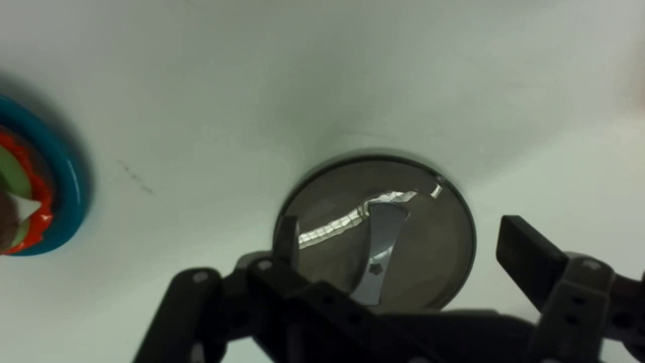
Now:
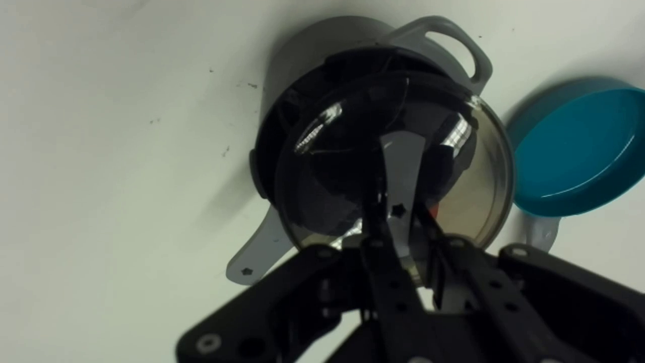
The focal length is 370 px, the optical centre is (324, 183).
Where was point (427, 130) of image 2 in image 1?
moved
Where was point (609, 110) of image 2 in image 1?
out of view
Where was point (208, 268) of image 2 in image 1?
out of view
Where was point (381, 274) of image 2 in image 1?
on the gripper
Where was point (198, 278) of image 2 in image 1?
out of view
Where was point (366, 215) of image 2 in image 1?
on the gripper
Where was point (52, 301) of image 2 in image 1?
out of view
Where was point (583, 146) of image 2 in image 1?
out of view
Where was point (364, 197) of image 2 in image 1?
moved
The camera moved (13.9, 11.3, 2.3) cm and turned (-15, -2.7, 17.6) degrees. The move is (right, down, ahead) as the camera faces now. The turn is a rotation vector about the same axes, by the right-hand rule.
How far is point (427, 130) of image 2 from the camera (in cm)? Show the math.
Match in image 1: it moved, so can't triangulate
Depth ≈ 15.8 cm
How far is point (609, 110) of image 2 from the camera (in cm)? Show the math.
Match in image 1: out of view, so can't triangulate
Depth ≈ 27.8 cm
